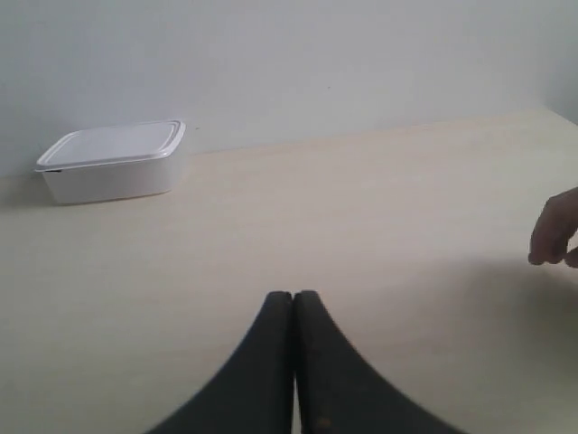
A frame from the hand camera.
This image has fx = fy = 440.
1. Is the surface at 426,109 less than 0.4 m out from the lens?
no
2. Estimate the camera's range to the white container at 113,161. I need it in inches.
22.9 in
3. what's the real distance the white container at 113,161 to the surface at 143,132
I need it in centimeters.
9.0 cm
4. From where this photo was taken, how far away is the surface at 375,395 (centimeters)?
7.0 cm
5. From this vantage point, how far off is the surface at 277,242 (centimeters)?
48.3 cm
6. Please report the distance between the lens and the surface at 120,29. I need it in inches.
24.3 in
